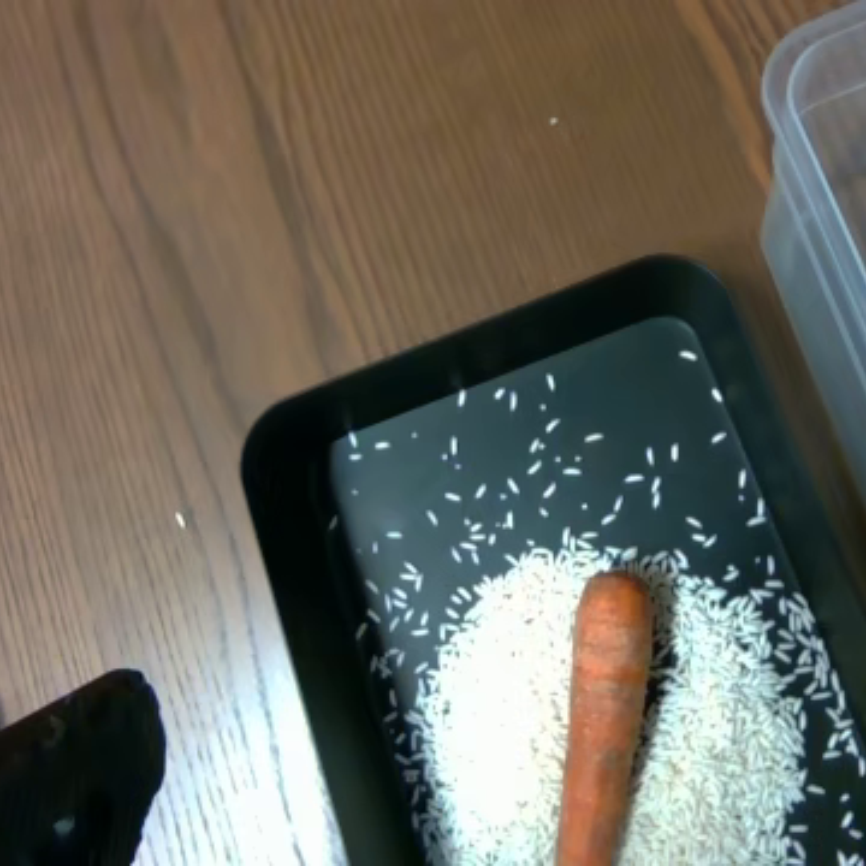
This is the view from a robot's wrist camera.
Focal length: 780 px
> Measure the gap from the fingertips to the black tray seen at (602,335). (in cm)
22.9 centimetres.
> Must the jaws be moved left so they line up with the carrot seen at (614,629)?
Nope.
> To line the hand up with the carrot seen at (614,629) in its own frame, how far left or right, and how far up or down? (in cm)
Right 3.2 centimetres, down 10.5 centimetres.
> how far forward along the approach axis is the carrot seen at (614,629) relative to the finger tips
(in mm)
139 millimetres.
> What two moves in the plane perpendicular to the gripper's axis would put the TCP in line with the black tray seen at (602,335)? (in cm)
Right 3.3 centimetres, down 2.9 centimetres.
